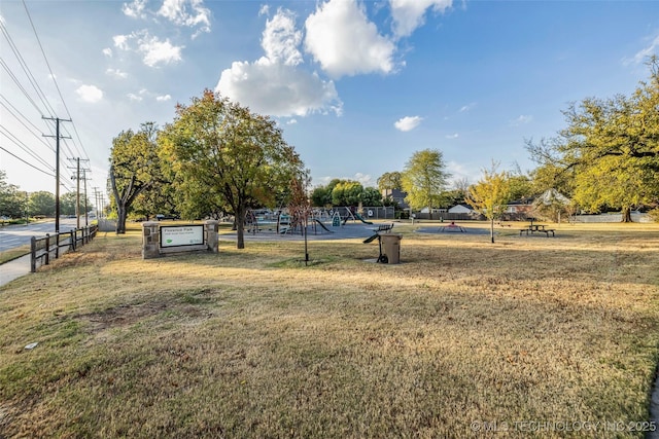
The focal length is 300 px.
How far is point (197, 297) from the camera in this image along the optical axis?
5.70 meters

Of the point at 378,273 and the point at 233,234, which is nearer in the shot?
the point at 378,273

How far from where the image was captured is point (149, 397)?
2600mm

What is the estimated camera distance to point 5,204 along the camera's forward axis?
54.8m

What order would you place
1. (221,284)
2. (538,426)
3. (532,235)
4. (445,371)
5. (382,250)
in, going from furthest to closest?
(532,235) > (382,250) > (221,284) > (445,371) > (538,426)

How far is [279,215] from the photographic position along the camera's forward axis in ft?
83.1

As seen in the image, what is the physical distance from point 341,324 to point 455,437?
7.14 ft

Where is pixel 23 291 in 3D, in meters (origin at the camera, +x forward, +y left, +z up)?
(6.41, 6.45, -1.52)

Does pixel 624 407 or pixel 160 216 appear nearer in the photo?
pixel 624 407

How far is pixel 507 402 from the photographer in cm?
250

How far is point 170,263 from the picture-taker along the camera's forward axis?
9.98 meters

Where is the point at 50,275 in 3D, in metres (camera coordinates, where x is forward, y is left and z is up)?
(8.27, 7.56, -1.51)

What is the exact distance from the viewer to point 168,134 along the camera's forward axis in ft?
40.9

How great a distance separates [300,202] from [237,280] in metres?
4.47

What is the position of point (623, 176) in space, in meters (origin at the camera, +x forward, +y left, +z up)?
(11.81, -11.41, 1.68)

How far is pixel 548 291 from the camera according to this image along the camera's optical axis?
6.00 m

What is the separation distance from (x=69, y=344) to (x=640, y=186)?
1881cm

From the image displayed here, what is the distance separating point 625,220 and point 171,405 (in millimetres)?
49818

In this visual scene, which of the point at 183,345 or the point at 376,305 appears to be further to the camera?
the point at 376,305

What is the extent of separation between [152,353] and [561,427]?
3.87 meters

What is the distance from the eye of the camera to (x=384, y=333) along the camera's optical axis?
12.8ft

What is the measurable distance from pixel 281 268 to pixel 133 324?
4.70 meters

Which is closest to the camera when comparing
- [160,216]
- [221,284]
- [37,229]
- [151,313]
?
[151,313]
